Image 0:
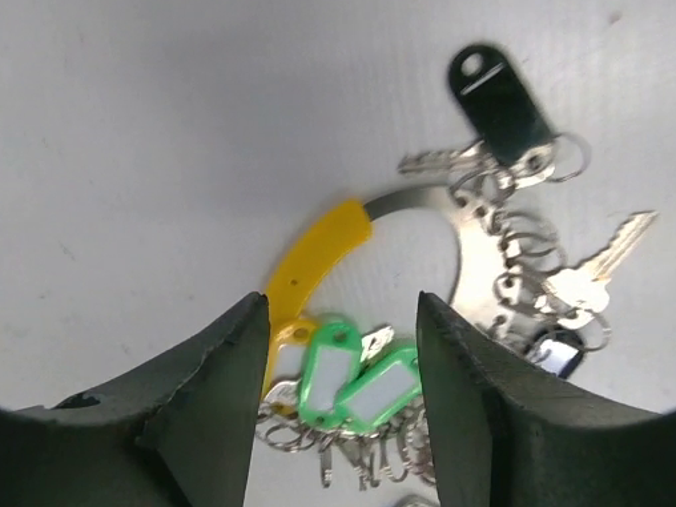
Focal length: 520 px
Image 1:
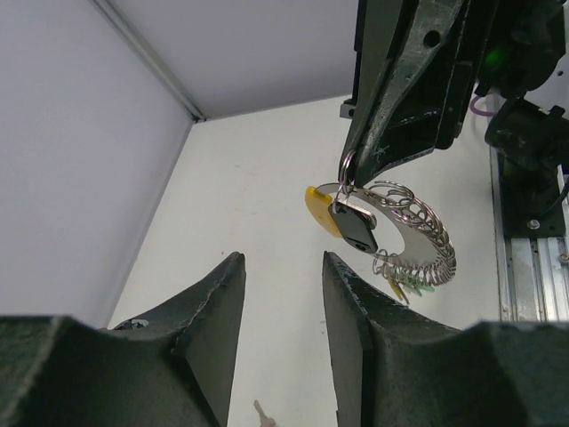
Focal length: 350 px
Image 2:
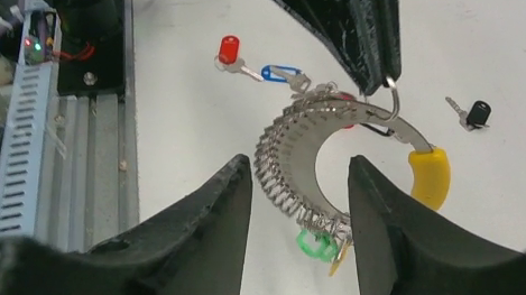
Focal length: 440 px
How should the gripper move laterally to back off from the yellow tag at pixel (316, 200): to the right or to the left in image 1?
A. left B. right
A
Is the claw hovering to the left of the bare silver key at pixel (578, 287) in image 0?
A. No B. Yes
B
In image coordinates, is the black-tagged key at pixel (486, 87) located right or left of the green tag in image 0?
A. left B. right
B
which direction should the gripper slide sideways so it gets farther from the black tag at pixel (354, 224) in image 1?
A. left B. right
A
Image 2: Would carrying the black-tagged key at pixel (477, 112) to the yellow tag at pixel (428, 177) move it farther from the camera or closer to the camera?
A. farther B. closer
B
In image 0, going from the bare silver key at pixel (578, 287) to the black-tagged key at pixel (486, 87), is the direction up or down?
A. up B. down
A
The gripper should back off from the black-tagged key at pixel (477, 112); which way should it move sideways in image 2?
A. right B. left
B
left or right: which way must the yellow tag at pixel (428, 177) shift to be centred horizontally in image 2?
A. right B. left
B
